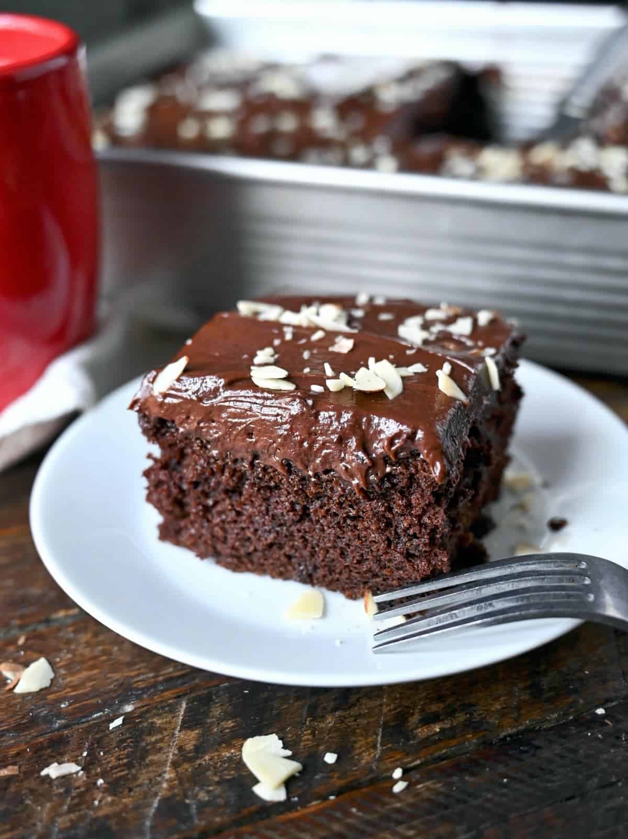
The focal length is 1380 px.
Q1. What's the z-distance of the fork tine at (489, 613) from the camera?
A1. 11.1 in

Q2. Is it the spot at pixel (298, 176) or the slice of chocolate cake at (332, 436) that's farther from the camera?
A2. the spot at pixel (298, 176)

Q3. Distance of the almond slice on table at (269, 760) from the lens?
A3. 10.8 in

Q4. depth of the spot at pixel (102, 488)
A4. 13.4 in

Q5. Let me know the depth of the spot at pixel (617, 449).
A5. 13.5 in

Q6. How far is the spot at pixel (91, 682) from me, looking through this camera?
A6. 11.8 in

